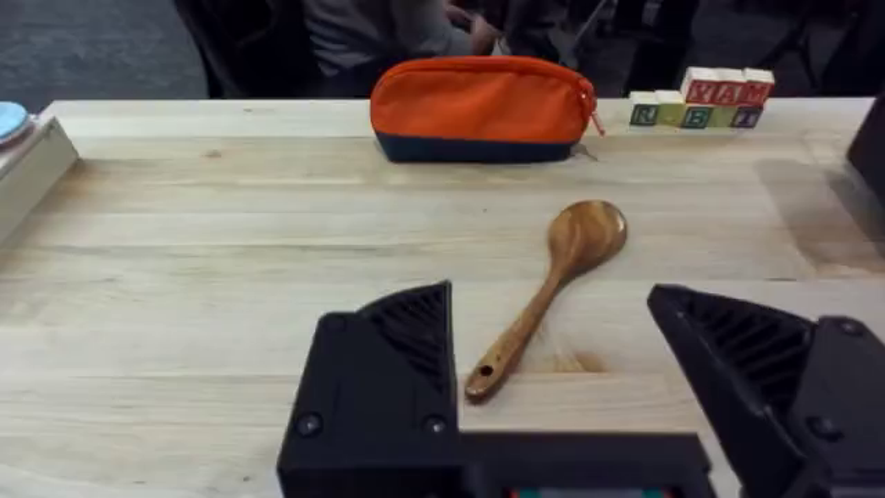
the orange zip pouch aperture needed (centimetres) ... 11
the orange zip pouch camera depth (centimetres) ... 52
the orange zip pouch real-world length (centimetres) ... 24
